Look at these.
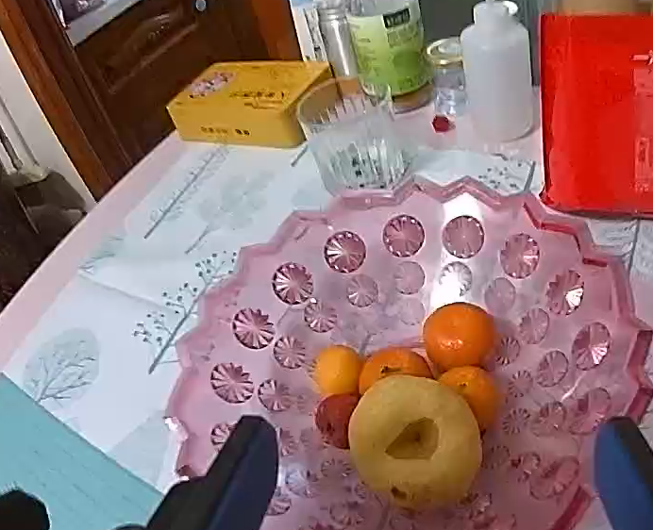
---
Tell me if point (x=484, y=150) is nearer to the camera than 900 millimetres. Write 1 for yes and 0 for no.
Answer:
1
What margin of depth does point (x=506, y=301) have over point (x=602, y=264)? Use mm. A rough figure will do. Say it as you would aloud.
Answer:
fifty-five millimetres
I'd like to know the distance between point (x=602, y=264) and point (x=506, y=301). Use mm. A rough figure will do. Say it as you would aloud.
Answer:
seventy-four millimetres
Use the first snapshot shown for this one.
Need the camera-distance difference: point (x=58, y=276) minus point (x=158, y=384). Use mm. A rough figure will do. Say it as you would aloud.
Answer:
one hundred forty-one millimetres
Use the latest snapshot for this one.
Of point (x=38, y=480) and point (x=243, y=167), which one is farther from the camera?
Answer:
point (x=243, y=167)
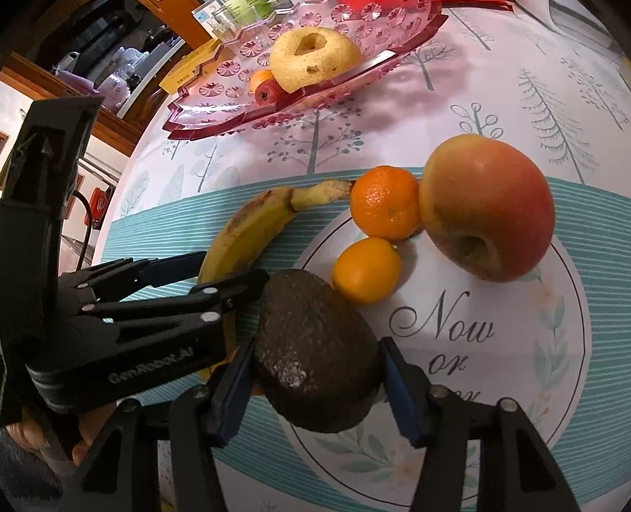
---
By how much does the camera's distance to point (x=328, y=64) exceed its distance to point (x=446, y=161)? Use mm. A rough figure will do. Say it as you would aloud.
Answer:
fifty-two millimetres
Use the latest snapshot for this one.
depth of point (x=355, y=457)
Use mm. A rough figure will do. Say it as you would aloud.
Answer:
one hundred ten millimetres
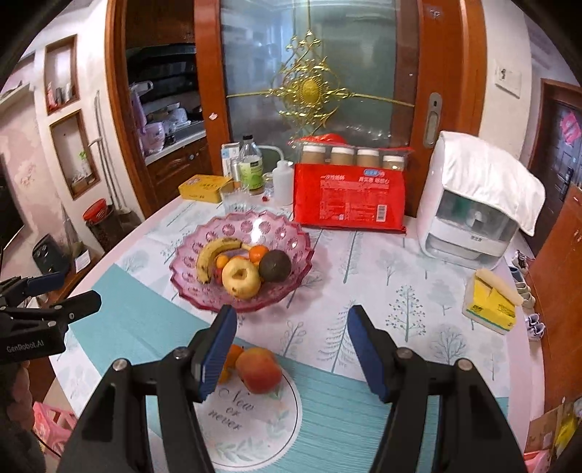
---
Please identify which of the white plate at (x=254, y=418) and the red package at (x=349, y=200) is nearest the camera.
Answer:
the white plate
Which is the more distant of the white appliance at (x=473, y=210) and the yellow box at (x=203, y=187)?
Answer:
the yellow box
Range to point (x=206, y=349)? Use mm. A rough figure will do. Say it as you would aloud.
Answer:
seventy-eight millimetres
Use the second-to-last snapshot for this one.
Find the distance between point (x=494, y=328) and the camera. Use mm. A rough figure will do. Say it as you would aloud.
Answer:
one hundred four millimetres
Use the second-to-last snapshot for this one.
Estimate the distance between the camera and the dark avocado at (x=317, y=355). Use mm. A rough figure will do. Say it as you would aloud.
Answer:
ninety millimetres
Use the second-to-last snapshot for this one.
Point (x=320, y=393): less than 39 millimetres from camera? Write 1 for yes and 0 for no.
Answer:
0
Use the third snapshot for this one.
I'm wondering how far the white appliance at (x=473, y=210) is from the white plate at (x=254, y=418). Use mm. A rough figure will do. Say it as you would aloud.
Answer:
five hundred sixty-five millimetres
